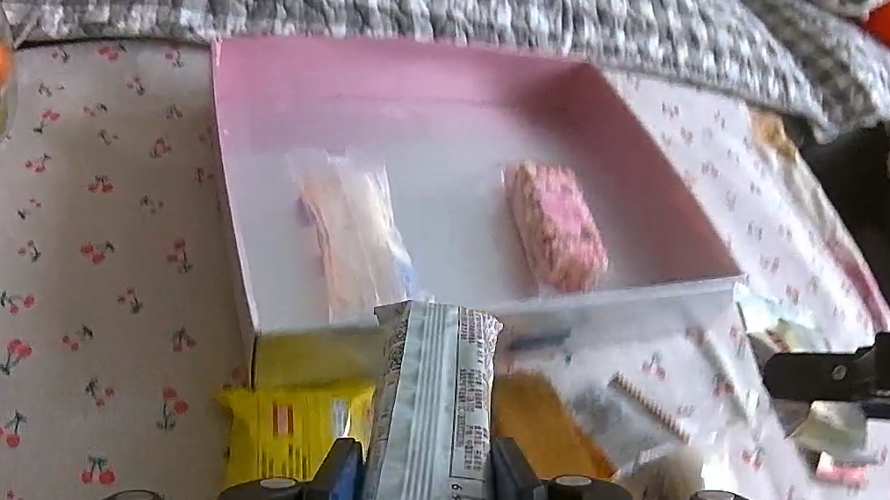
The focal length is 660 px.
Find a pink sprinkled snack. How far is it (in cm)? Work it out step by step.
Position in the image: (557, 225)
Opposite edges: (518, 237), (593, 214)
Apparent size = sqrt((593 - 518)^2 + (237 - 214)^2) = 78 px
Actual size: about 4.1 cm
Depth = focal length * actual size / apparent size = 660 * 4.1 / 78 = 34.7 cm
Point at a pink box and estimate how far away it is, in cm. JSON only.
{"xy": [658, 163], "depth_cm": 36.1}
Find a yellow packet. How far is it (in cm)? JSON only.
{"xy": [290, 426], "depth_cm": 22.9}
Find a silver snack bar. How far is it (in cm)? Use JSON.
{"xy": [434, 444], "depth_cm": 12.5}
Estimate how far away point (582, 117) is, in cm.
41.5
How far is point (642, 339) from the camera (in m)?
0.322
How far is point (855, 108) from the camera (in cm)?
55.6
